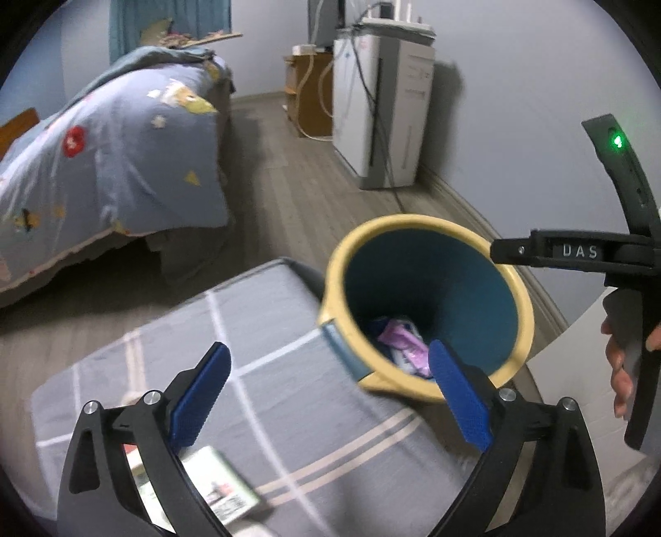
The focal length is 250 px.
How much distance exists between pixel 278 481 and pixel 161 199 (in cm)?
49.9

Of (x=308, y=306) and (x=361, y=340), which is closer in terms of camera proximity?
(x=361, y=340)

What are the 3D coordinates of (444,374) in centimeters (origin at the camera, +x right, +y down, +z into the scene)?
(4.8, 4.2, 9.3)

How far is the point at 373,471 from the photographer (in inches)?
6.64

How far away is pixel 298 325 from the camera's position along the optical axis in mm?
266

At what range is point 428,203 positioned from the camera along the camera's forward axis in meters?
0.856

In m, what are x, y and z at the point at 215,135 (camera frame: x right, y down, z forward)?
(-0.218, -0.261, 0.395)

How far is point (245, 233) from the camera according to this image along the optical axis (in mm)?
722

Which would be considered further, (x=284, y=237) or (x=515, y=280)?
(x=284, y=237)

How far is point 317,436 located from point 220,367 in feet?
0.482

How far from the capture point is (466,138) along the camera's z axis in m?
0.640

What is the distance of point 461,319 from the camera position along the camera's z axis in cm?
39.1

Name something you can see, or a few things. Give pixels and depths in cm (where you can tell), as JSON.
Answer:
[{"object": "grey checked mat", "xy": [265, 318], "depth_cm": 27.2}, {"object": "bin", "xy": [426, 303], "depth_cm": 44.1}, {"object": "white appliance", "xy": [382, 111], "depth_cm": 67.5}, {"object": "bed", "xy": [103, 165]}, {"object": "wall", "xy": [516, 123], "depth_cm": 44.1}]

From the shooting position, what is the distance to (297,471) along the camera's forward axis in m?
0.170

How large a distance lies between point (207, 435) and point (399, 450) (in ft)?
0.588

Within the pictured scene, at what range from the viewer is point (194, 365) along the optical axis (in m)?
0.231

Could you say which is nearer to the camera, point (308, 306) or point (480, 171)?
point (308, 306)

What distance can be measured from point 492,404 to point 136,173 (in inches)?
22.36
